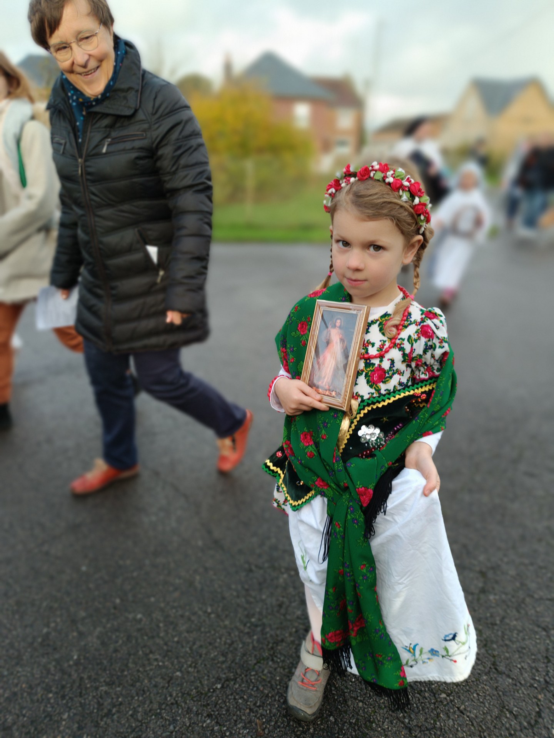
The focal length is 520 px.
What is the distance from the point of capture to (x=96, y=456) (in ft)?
10.6

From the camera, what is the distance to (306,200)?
16.2 meters

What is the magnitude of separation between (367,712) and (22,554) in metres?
1.69

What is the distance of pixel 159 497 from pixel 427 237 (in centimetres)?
204

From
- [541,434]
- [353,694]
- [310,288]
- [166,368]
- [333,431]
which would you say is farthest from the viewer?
[310,288]

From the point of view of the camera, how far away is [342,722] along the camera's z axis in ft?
5.57

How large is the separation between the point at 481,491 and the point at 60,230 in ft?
8.65

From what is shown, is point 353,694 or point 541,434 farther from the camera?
point 541,434

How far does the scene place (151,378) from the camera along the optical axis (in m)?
2.56

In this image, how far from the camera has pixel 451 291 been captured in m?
6.49

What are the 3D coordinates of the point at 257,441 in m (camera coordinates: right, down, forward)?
(-0.13, 0.47, 3.43)

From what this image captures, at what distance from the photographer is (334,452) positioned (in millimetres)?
1505

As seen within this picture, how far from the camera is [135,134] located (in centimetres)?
210

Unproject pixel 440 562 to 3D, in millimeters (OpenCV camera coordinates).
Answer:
(464, 550, 1486)

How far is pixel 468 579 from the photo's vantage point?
7.59 feet

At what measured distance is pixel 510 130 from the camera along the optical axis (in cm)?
2280

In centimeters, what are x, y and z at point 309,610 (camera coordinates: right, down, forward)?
(11, 82, 177)

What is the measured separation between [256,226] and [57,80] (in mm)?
11315

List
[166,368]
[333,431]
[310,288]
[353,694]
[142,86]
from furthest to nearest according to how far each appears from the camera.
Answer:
[310,288]
[166,368]
[142,86]
[353,694]
[333,431]

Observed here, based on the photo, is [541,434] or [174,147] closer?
[174,147]

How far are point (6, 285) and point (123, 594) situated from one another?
185 cm

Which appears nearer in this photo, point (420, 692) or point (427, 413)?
point (427, 413)

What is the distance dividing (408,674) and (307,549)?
49cm
